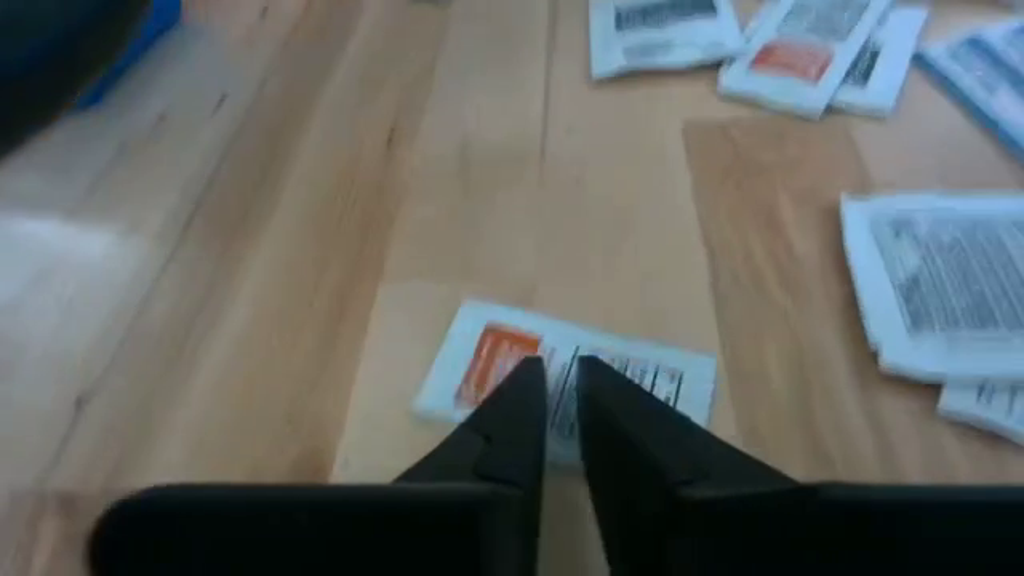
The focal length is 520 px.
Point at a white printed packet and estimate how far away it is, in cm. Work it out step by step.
Position in the image: (652, 34)
Endpoints: (591, 40), (743, 40)
Apparent size = 743 − 591 = 152 px
Actual size ≈ 5.4 cm
Depth = focal length × actual size ÷ apparent size = 520 × 5.4 ÷ 152 = 18.5 cm
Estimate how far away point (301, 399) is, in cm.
13.1
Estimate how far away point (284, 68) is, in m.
0.228
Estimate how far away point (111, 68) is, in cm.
25.0
